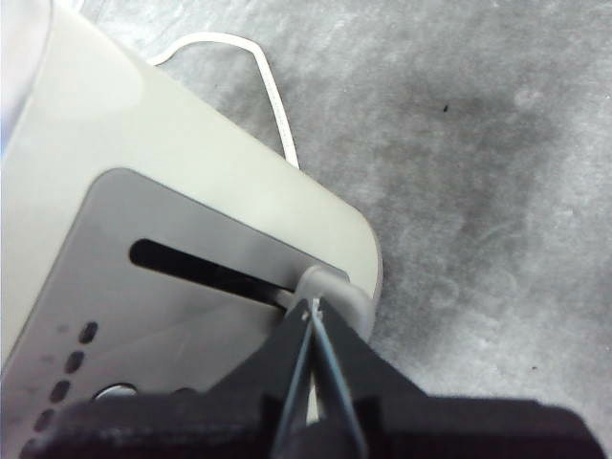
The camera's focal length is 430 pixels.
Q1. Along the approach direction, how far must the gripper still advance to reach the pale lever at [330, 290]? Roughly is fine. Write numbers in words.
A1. sixteen millimetres

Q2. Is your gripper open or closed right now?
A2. My gripper is closed, with its fingertips together.

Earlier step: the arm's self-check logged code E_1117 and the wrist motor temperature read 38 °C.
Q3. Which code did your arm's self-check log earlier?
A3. The self-check logged code E_1117.

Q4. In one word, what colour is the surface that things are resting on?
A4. Grey

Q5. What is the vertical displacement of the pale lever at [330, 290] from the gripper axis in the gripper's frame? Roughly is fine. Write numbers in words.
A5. up: five millimetres

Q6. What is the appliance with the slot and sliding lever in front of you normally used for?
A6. Toasting bread

